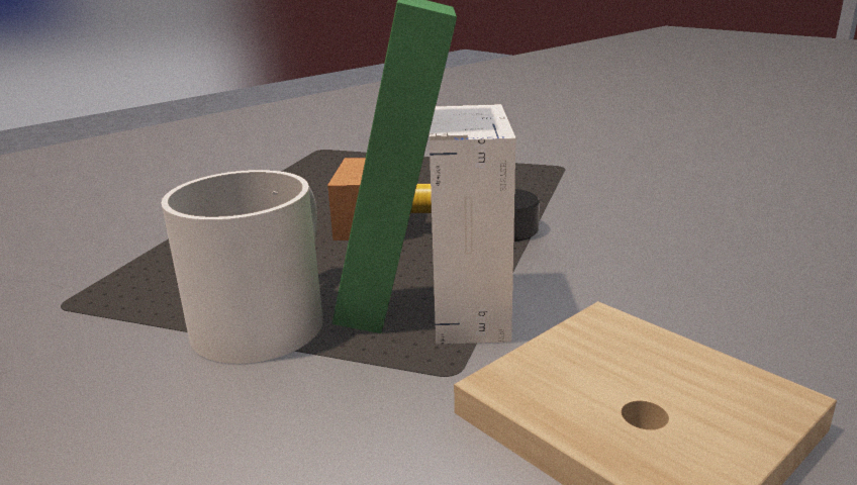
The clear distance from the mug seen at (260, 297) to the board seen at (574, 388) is 101 millimetres.
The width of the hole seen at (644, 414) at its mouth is 19 millimetres.
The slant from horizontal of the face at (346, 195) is 90°.
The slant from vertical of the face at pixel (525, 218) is 0°.
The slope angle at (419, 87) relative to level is 90°.
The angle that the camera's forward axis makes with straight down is 66°.
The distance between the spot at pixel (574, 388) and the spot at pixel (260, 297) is 162 millimetres.
